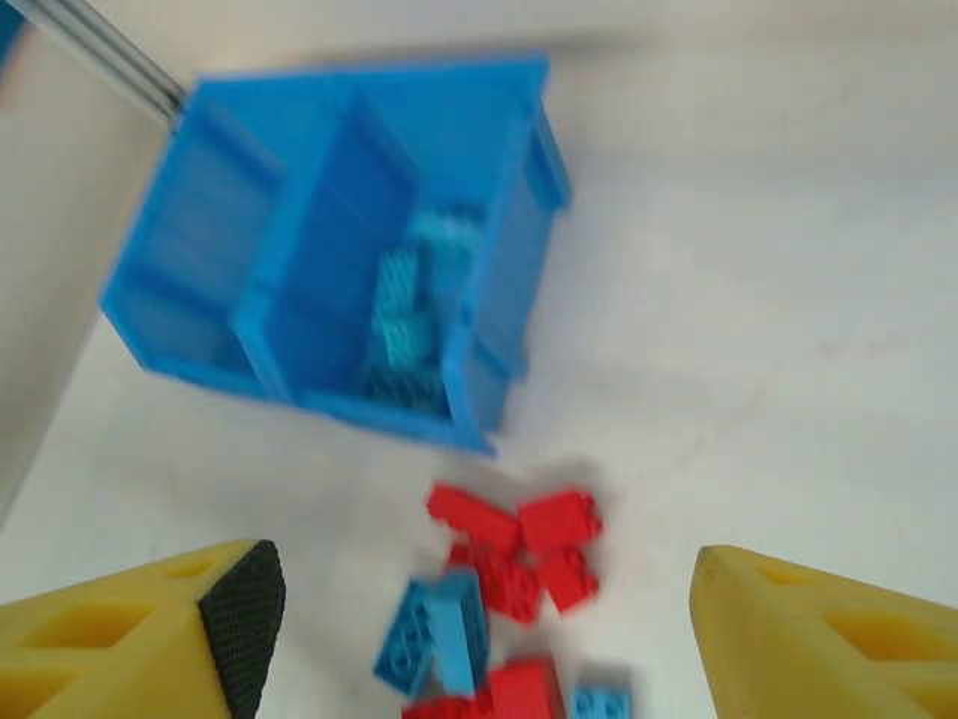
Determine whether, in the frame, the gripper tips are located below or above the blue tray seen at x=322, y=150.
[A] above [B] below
[B] below
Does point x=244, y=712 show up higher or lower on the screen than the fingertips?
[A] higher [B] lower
[B] lower
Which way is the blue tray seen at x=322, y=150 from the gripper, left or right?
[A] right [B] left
[B] left
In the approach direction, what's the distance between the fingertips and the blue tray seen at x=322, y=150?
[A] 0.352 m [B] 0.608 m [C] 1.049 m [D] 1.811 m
[A] 0.352 m
